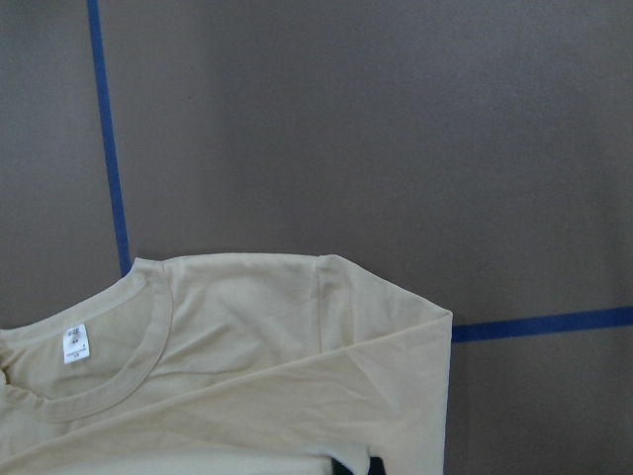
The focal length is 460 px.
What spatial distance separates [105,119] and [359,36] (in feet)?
0.660

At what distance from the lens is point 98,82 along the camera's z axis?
0.353m

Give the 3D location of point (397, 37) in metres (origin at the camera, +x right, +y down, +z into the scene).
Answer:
(0.050, -0.125, 0.288)

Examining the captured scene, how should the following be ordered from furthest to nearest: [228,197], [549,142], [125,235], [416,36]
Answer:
[125,235] → [228,197] → [416,36] → [549,142]

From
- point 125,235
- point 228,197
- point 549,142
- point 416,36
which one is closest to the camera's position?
point 549,142

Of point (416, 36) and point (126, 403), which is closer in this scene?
point (416, 36)

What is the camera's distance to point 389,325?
272 mm

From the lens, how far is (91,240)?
13.78 inches

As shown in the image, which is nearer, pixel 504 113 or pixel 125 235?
pixel 504 113

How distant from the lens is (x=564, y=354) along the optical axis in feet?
0.835

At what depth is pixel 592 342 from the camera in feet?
0.823

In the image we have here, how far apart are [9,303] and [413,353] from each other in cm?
32.5

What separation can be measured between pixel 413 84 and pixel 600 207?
0.420 feet

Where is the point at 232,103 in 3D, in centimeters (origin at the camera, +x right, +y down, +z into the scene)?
(-5.9, -9.3, 32.0)

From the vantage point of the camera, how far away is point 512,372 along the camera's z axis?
0.262 metres

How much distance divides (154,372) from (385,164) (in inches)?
8.53

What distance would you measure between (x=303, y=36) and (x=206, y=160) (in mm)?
108

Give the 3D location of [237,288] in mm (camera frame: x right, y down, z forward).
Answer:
(-54, 35, 309)

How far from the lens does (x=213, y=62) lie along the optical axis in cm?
32.6

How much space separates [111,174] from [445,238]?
0.816ft

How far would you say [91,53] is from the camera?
356mm

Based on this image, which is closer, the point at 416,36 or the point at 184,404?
the point at 416,36

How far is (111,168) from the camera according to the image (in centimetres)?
34.7
